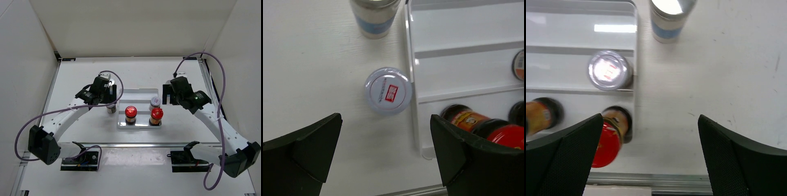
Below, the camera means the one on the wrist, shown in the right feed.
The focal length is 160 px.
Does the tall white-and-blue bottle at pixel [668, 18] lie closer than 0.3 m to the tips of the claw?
Yes.

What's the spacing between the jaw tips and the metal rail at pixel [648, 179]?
28 cm.

